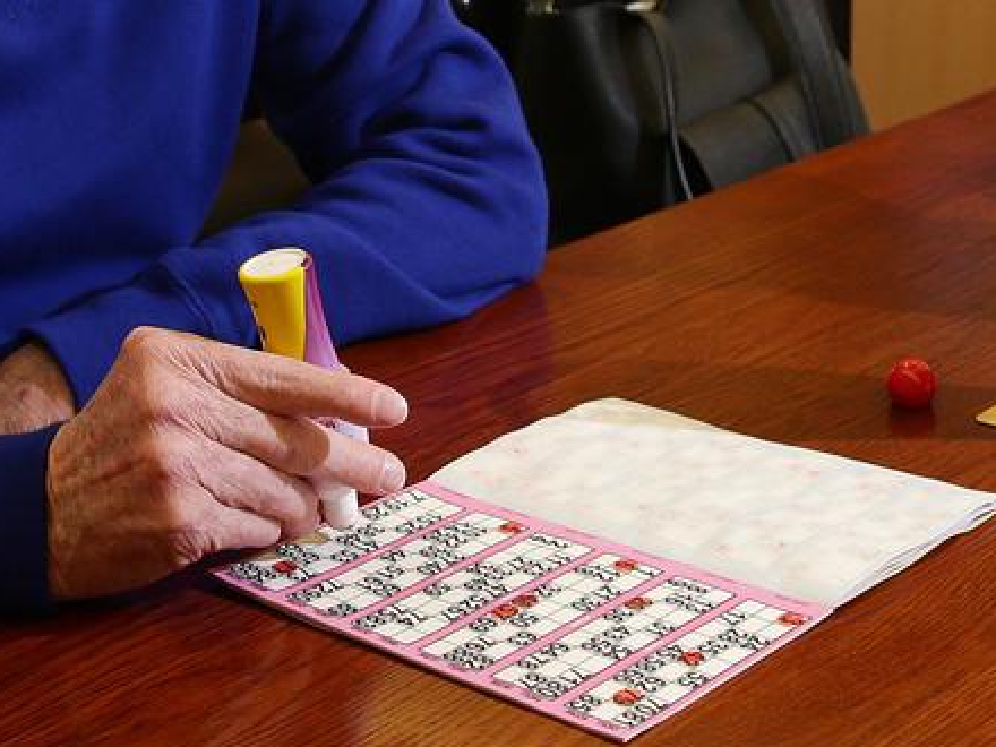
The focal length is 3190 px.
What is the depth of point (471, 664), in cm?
115.5
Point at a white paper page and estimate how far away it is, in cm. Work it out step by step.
Location: (718, 496)
Endpoints: (442, 469), (972, 528)
Apparent span = sqrt((972 - 442)**2 + (528 - 469)**2) = 533 px
Actual span ~ 21.2 cm
Distance from the camera = focal length * actual span / apparent span = 3190 * 21.2 / 533 = 126.9 cm
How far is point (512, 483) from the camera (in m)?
1.296
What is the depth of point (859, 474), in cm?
128.3
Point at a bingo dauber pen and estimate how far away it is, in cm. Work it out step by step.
Location: (299, 340)
Endpoints: (272, 250), (351, 524)
Apparent span = sqrt((351 - 272)**2 + (524 - 250)**2) = 285 px
Actual span ~ 11.0 cm
Distance from the camera = focal length * actual span / apparent span = 3190 * 11.0 / 285 = 123.1 cm
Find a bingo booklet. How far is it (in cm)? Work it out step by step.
Location: (528, 610)
Endpoints: (220, 569), (795, 637)
Apparent span = sqrt((795 - 220)**2 + (637 - 569)**2) = 579 px
Actual span ~ 21.6 cm
Distance from the camera = focal length * actual span / apparent span = 3190 * 21.6 / 579 = 119.0 cm
